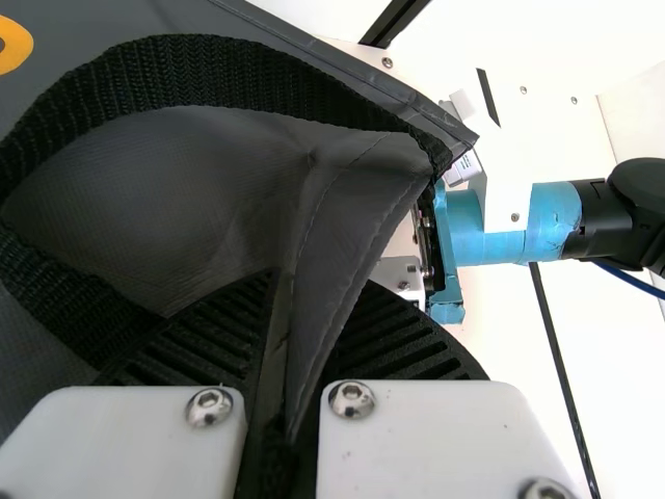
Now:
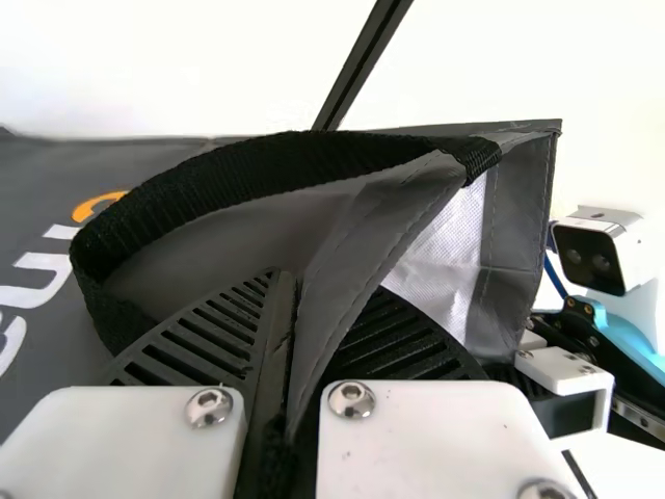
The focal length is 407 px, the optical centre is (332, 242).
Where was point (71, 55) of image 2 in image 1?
out of view
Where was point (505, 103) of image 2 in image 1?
[626, 32]
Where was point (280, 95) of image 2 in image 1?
out of view
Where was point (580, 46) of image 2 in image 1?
out of view
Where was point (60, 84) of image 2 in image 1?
out of view
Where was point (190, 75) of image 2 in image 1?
out of view
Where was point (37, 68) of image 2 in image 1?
out of view
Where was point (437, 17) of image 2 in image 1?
out of view
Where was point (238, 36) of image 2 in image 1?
out of view
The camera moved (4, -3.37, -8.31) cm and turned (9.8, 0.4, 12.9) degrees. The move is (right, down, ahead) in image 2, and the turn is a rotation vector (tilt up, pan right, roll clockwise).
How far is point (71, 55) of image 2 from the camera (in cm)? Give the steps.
Match in image 1: out of view, so can't triangulate
Depth ≈ 30.2 cm
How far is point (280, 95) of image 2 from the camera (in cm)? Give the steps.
Match in image 1: out of view, so can't triangulate
Depth ≈ 43.4 cm
